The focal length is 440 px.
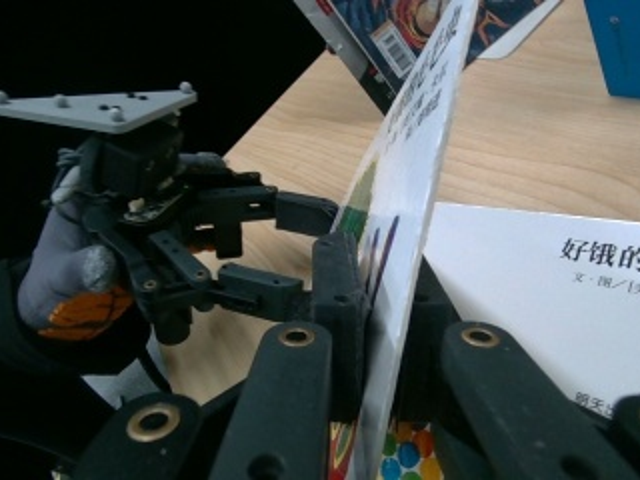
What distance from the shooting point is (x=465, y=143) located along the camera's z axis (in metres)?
0.286

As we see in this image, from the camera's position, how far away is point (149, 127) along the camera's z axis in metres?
0.231

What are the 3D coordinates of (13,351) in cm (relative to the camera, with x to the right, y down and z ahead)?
(-18.2, 6.6, 25.8)

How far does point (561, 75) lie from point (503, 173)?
81mm

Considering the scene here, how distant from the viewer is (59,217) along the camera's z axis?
9.42 inches

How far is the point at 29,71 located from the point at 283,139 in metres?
0.562

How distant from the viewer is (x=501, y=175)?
0.820 ft

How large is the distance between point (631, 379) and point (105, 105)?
0.762ft

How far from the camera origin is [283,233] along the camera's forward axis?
1.165 ft

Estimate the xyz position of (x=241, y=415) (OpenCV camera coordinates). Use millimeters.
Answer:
(-10, 22, 54)

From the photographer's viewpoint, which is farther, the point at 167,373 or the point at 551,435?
the point at 167,373

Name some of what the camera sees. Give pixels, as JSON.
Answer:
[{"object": "white title page", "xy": [599, 301]}]

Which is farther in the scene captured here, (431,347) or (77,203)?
(77,203)

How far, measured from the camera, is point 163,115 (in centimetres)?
22.5

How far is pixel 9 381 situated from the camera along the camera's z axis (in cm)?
28.4

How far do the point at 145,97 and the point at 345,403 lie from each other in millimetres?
211

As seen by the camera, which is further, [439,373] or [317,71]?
[317,71]

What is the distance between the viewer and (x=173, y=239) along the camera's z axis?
0.704 feet
